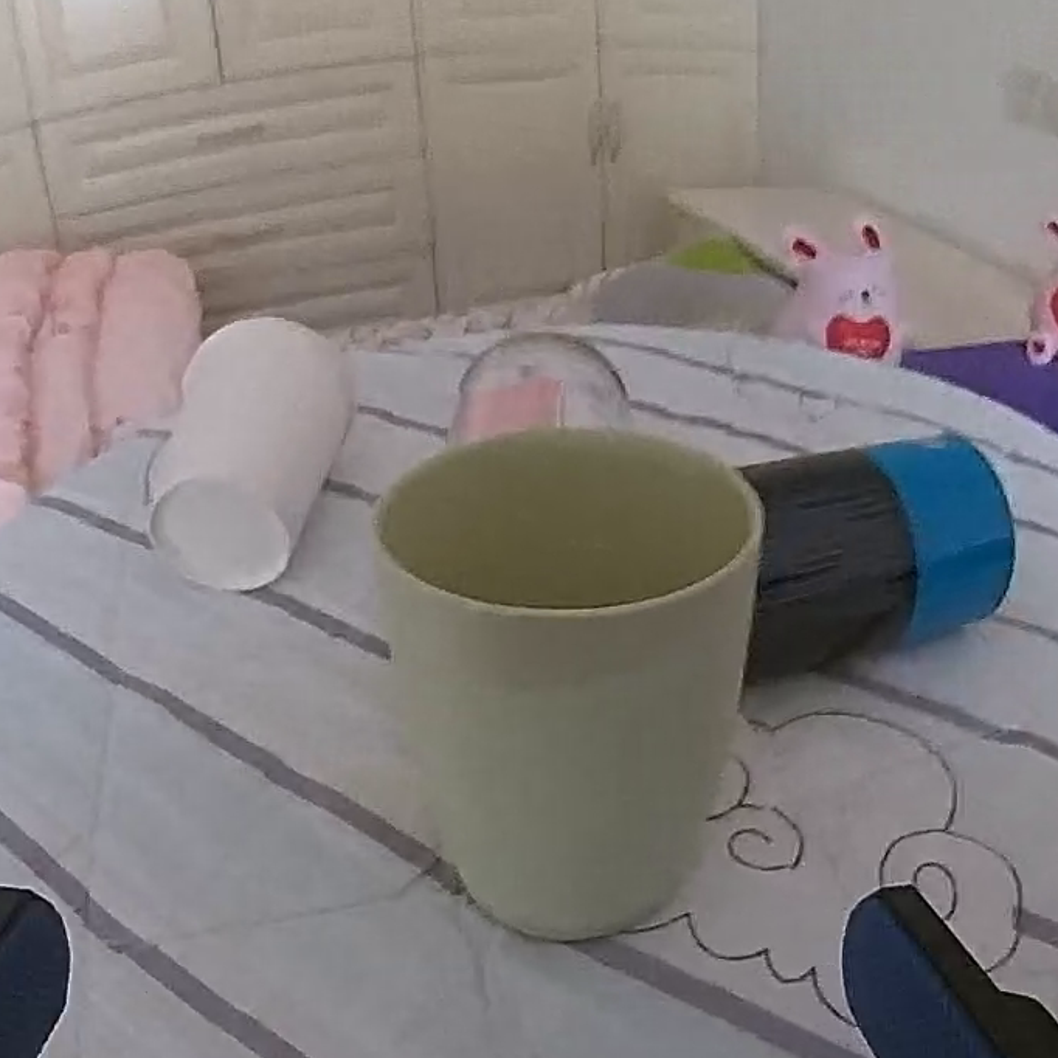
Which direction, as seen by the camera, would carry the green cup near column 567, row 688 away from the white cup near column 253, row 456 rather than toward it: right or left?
right
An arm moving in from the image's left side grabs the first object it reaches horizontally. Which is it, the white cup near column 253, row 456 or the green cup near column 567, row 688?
the white cup
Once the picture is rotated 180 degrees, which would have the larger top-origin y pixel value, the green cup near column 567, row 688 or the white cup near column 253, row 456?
the white cup
